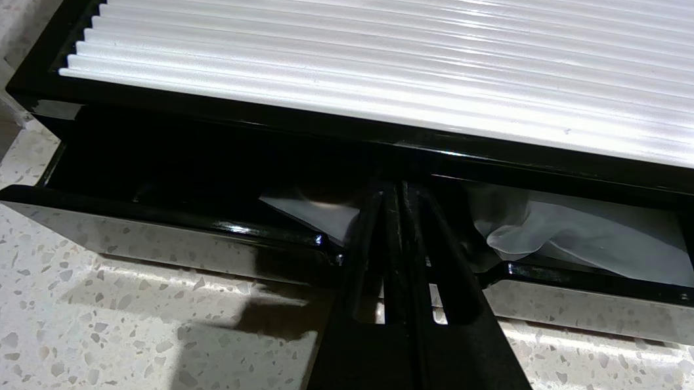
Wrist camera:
Could you figure out which of the surface at (178, 316) and the surface at (559, 240) is farther away?
the surface at (178, 316)
Say the depth of the surface at (406, 78).
113mm
What's the z-distance of the surface at (662, 207) from the camera?
102mm
From this vantage point, how far off is the surface at (542, 306)?
119mm
So which is further, the surface at (105, 359) or the surface at (558, 91)?
the surface at (105, 359)
distance from the surface at (558, 91) to the surface at (662, 207)?
39mm
Could you work out the distance between the surface at (542, 306) and the surface at (178, 316)?
120mm
what's the real distance the surface at (406, 78) to the surface at (105, 359)
133mm
